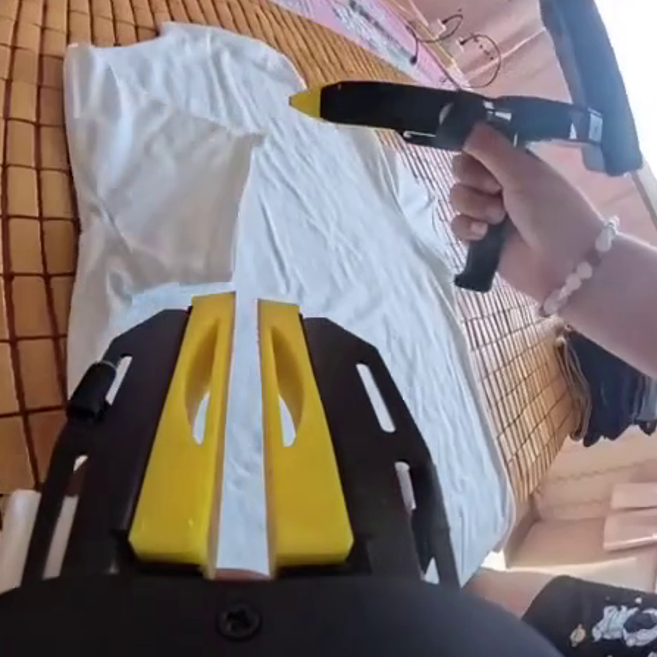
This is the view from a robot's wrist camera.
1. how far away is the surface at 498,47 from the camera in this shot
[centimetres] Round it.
Somewhere near 142 centimetres.
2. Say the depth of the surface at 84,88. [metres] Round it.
Depth: 0.24 metres.
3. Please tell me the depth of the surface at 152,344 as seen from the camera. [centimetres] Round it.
That's 9 centimetres.
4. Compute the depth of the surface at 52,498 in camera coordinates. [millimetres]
The surface at 52,498 sits about 60 millimetres away.
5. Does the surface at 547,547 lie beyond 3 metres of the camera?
No
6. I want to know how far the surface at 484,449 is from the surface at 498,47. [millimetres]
That's roughly 1685 millimetres.
